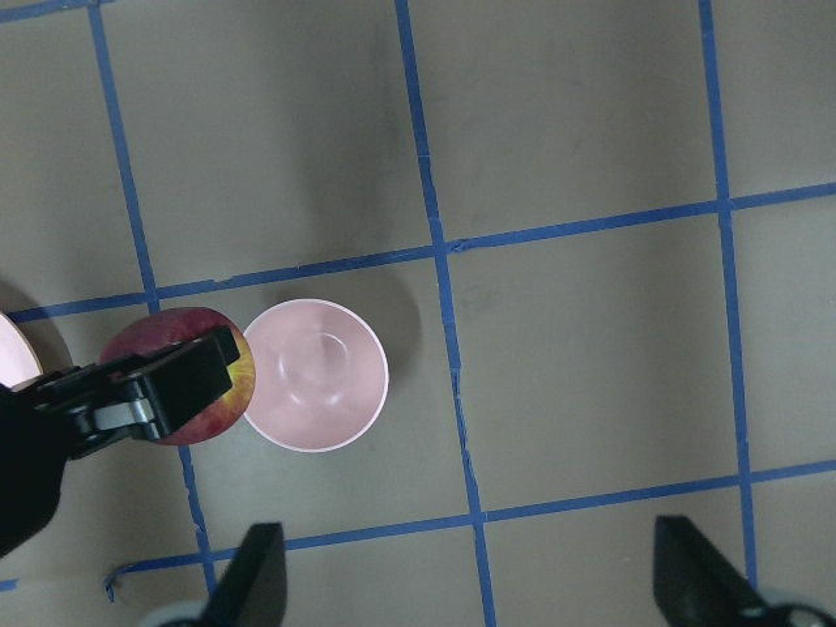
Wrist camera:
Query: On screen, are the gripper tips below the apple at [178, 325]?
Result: yes
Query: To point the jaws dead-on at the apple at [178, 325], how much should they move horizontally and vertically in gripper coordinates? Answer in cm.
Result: 14.2cm left, then 3.5cm up
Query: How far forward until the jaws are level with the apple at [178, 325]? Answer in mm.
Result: 165mm
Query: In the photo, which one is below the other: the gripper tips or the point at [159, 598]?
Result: the point at [159, 598]
